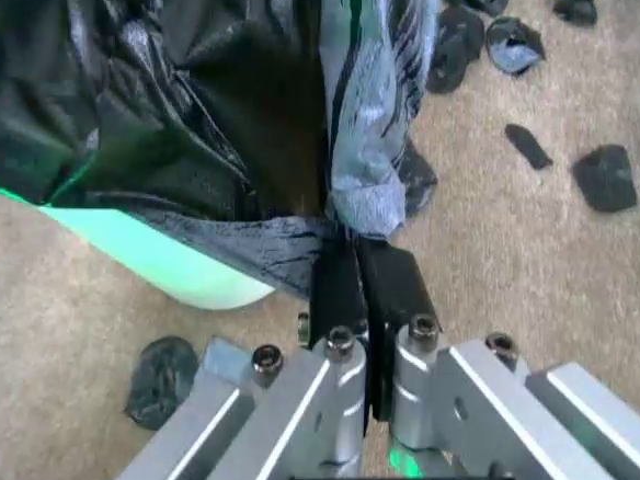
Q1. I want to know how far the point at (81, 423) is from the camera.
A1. approx. 30.9 centimeters

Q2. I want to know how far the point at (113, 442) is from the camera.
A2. approx. 30.5 centimeters

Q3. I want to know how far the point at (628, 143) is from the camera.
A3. approx. 39.9 centimeters

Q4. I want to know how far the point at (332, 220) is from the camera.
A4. approx. 12.6 centimeters

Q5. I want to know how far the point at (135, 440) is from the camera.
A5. approx. 30.5 centimeters

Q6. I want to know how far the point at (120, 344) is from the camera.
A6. approx. 32.8 centimeters

